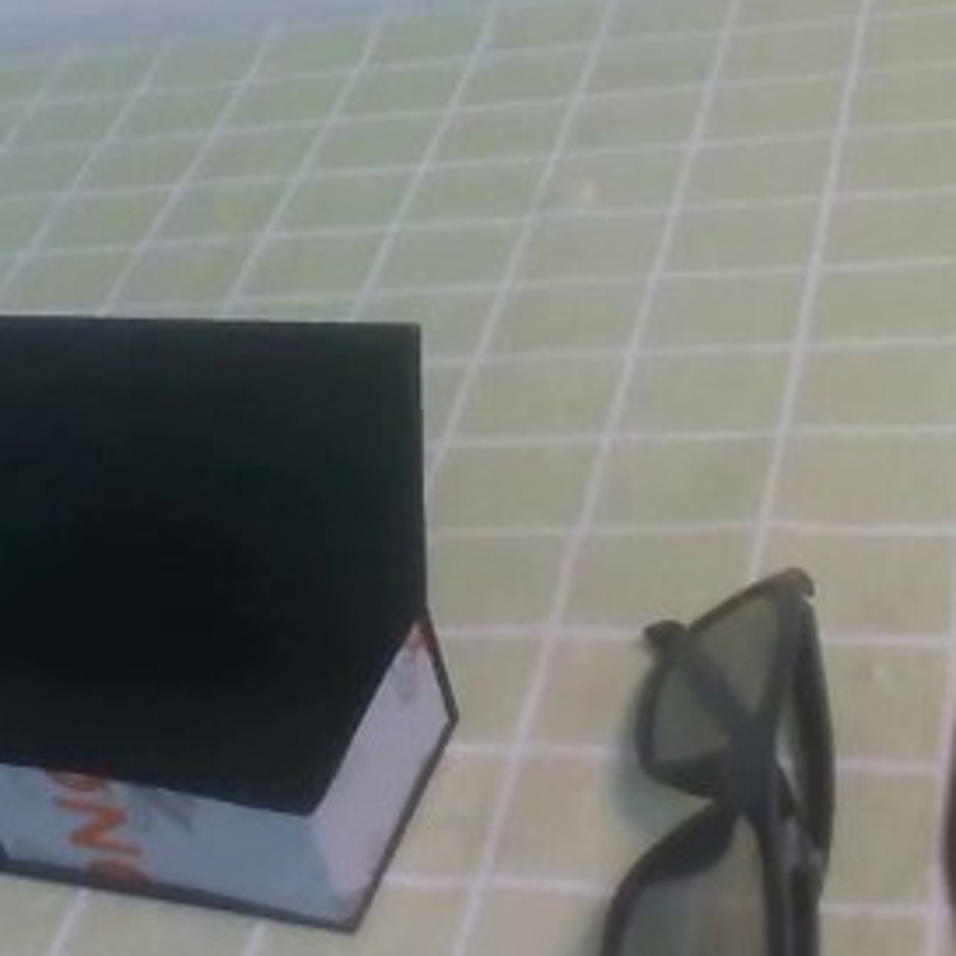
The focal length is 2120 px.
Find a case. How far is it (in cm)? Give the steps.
Pixel: (134, 579)
Edge pixels: (68, 881), (163, 322)
Span in the image = √((163 − 68)² + (881 − 322)²) = 567 px
Physical span ≈ 13.4 cm
Distance = focal length × physical span / span in the image = 2120 × 13.4 / 567 = 50.1 cm
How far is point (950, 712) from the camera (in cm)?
48.0
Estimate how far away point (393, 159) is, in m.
0.761
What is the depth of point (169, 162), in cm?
80.6
